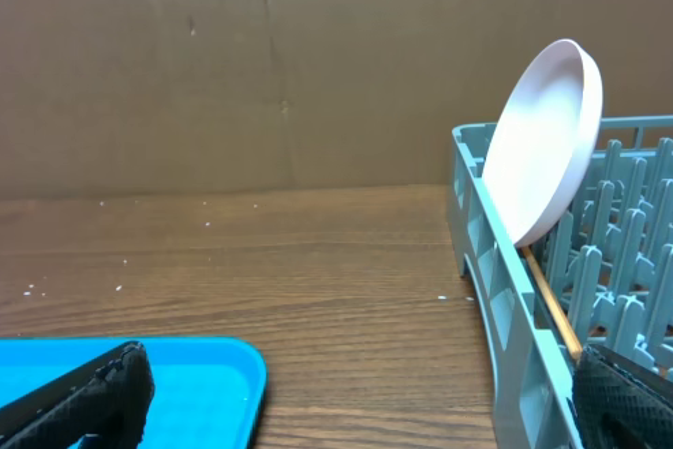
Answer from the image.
[request] left or right for the turquoise tray at (208,369)
Tell me briefly.
[reply] That's left.
[request] What's the vertical misalignment between the gripper heading and the turquoise tray at (208,369), seen in the wrist cam? In millimeters, please. Tell me briefly.
[reply] It's 188 mm down.
[request] How much farther forward along the tool axis is the turquoise tray at (208,369) than the fingertips? In millimeters, please. Tell me briefly.
[reply] Close to 186 mm.
